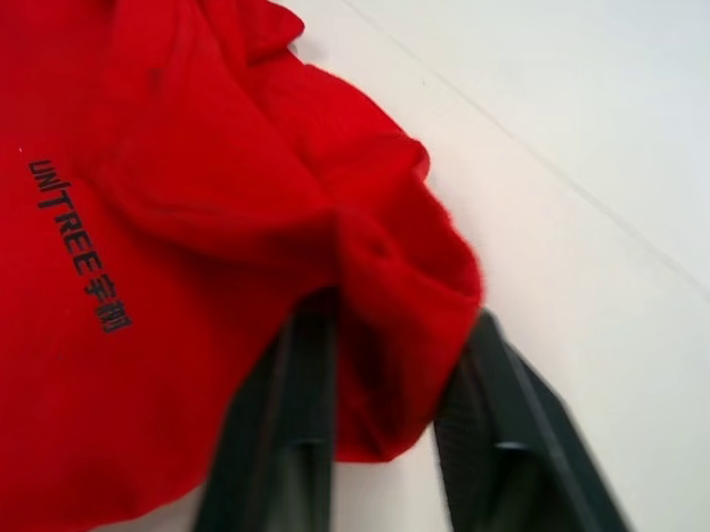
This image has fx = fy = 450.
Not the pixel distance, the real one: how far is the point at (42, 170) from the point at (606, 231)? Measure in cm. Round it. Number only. 20
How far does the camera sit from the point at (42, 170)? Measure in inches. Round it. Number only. 6
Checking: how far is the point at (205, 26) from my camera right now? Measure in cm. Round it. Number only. 18
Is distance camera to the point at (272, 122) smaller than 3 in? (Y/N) N
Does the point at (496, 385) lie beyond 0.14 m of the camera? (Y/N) N
